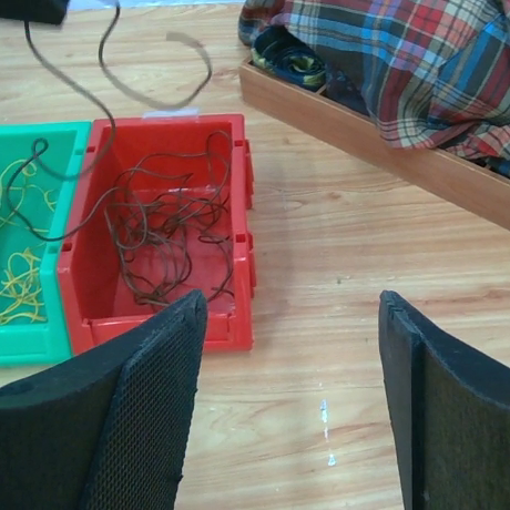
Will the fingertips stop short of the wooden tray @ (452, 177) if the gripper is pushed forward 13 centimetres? yes
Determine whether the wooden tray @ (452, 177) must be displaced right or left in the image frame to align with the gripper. left
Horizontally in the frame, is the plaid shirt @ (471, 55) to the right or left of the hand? right
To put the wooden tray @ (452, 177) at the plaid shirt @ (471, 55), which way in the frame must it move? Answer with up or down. up
